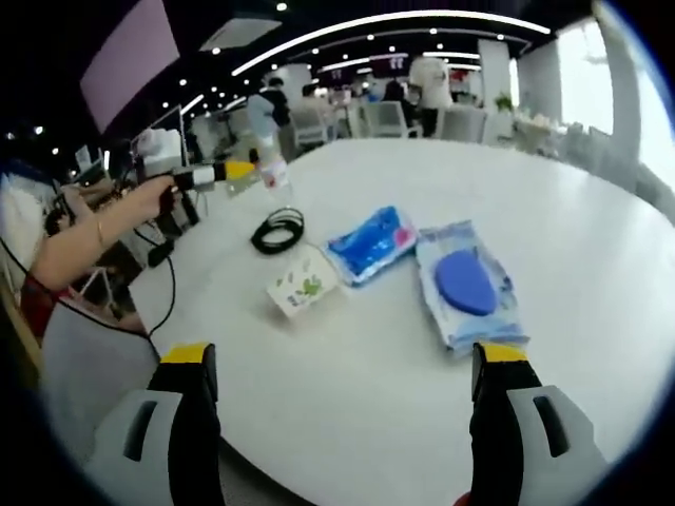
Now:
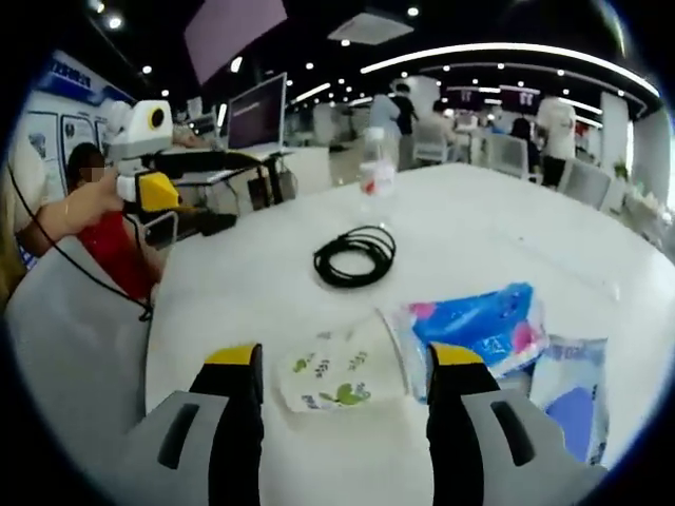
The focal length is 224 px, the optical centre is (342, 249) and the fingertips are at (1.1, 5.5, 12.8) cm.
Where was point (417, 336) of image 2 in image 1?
[335, 252]
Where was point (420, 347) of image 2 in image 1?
[339, 257]
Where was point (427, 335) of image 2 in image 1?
[339, 250]
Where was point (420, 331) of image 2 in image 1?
[335, 249]
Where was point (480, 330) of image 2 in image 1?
[370, 240]
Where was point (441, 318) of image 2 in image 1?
[345, 243]
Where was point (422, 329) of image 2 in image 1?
[336, 248]
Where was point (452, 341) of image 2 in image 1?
[355, 251]
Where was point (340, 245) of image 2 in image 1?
[265, 228]
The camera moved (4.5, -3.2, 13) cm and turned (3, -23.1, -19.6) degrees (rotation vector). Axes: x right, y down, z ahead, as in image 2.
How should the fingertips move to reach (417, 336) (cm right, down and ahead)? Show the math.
In image 1: (335, 252)
Lens distortion: too large to triangulate
Depth by eye ≈ 15.6 cm
Right of the camera ≈ 5.8 cm
Down from the camera ≈ 6.8 cm
From the fingertips = (right, down, depth) − fingertips = (5.8, 6.8, 15.6) − (1.1, 5.5, 12.8) = (4.7, 1.3, 2.8) cm
Between the fingers? no
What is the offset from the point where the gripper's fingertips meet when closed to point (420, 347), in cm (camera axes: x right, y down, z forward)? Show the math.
In image 1: (339, 257)
Lens distortion: too large to triangulate
Depth by eye ≈ 15.3 cm
Right of the camera ≈ 6.0 cm
Down from the camera ≈ 7.6 cm
From the fingertips = (right, down, depth) − fingertips = (6.0, 7.6, 15.3) − (1.1, 5.5, 12.8) = (4.9, 2.1, 2.5) cm
Between the fingers? no
